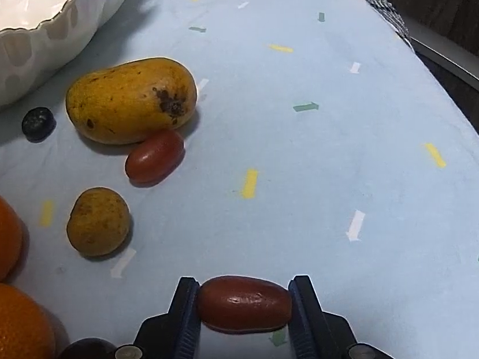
1. How broad is the red oblong fruit at x=156, y=157 in centimeters?
1.9 cm
2. I'm curious how long the red oblong fruit at x=156, y=157 is. Report lengths in centimeters.
3.0 cm
